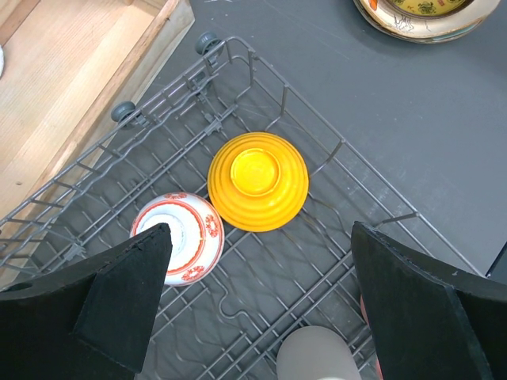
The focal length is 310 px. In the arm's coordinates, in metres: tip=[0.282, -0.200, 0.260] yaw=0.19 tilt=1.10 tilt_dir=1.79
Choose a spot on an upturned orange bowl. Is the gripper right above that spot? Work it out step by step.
Upturned orange bowl: at (257, 180)
Spot straight below the gripper: (273, 250)
Error right in the image ≈ -0.015 m
Error up in the image ≈ 0.073 m
Image right, in the arm's axes = (cos(yaw), sin(yaw)) = (cos(0.19), sin(0.19)) = (0.982, 0.189)
Image up, in the arm's axes = (-sin(yaw), cos(yaw)) = (-0.189, 0.982)
Move = error right · image right + error up · image up = -0.015 · (0.982, 0.189) + 0.073 · (-0.189, 0.982) = (-0.029, 0.069) m
Goal = tip + move = (0.282, -0.200) + (-0.029, 0.069) = (0.253, -0.131) m
Length of the move = √((-0.029)² + 0.069²) = 0.075 m
Lined up (within 0.02 m)? 0.075 ≥ 0.02, so no
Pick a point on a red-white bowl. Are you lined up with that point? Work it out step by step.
Red-white bowl: at (191, 233)
Spot straight below the gripper: (273, 250)
Error right in the image ≈ -0.087 m
Error up in the image ≈ 0.016 m
Image right, in the arm's axes = (cos(yaw), sin(yaw)) = (cos(0.19), sin(0.19)) = (0.982, 0.189)
Image up, in the arm's axes = (-sin(yaw), cos(yaw)) = (-0.189, 0.982)
Move = error right · image right + error up · image up = -0.087 · (0.982, 0.189) + 0.016 · (-0.189, 0.982) = (-0.088, -0.001) m
Goal = tip + move = (0.282, -0.200) + (-0.088, -0.001) = (0.194, -0.201) m
Length of the move = √((-0.088)² + (-0.001)²) = 0.088 m
Lined up (within 0.02 m)? 0.088 ≥ 0.02, so no
